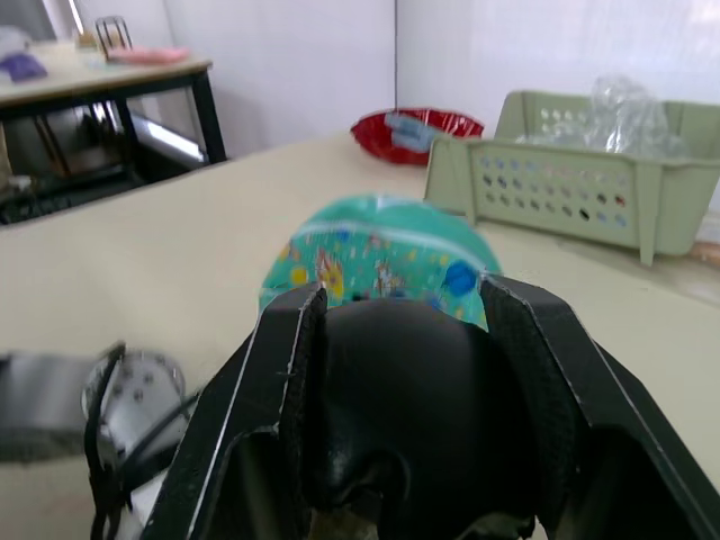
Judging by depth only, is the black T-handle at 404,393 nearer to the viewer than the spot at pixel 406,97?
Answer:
Yes.
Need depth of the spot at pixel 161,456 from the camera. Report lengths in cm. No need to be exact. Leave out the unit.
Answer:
25
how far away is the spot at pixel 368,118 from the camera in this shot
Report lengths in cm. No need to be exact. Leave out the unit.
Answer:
86
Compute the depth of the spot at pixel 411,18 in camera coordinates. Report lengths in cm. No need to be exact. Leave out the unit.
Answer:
96
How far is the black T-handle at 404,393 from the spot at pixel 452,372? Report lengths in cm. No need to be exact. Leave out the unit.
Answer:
1
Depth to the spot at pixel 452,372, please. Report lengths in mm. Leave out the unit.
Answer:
72
